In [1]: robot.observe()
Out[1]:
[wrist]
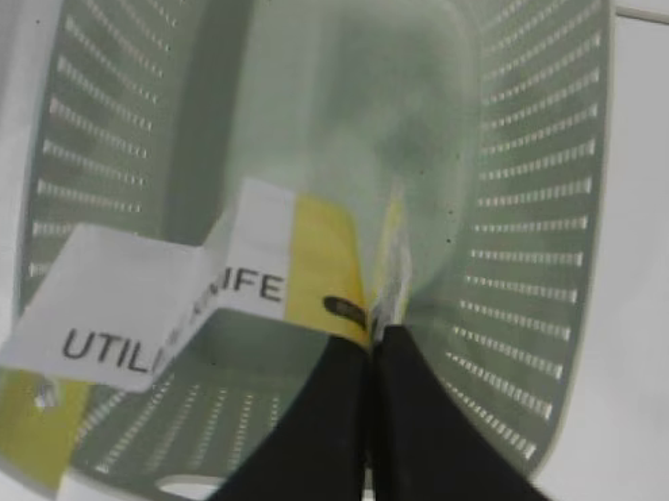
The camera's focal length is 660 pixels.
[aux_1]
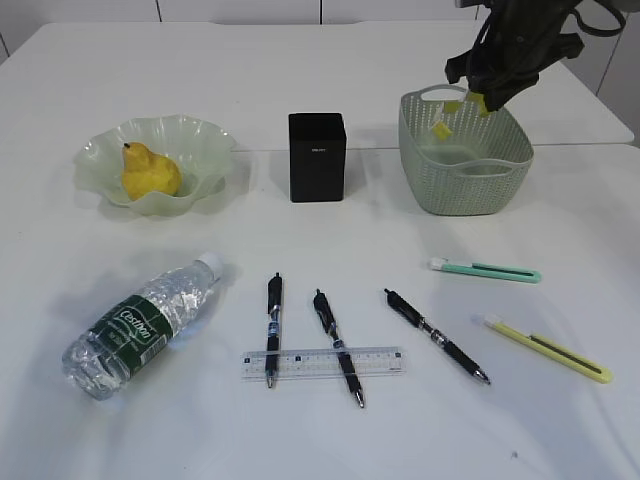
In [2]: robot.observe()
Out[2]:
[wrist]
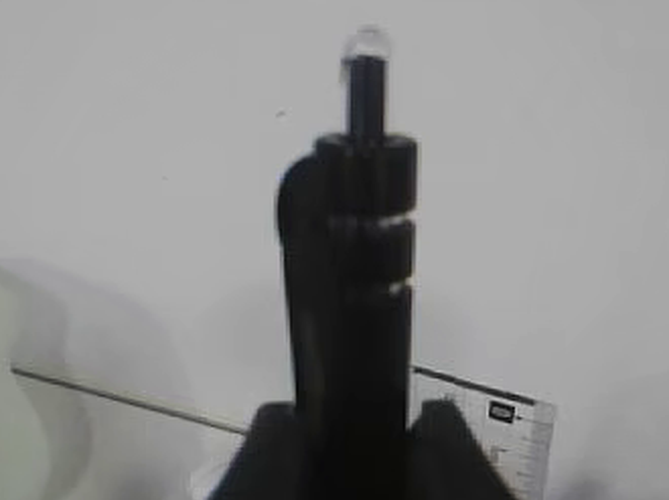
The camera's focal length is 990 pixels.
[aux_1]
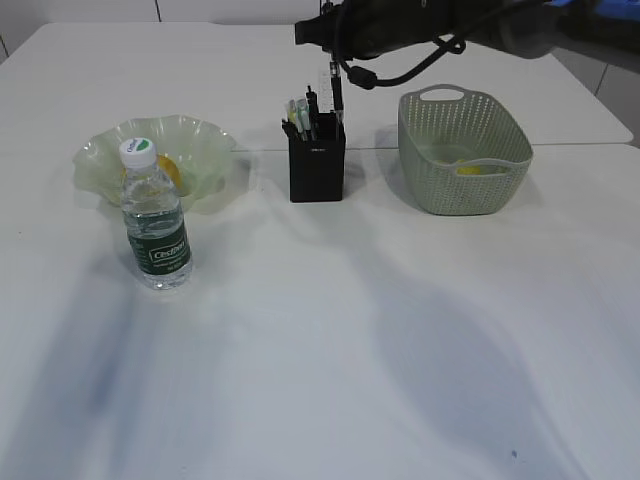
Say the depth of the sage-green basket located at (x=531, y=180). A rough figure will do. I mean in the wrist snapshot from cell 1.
~0.23 m

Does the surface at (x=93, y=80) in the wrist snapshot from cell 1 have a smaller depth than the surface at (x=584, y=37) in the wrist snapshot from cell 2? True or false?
true

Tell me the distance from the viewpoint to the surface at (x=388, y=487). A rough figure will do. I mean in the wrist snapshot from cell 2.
~0.12 m

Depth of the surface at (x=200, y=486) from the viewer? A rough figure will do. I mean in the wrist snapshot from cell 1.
~0.19 m

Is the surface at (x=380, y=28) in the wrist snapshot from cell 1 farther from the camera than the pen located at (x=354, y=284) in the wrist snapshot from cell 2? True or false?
true

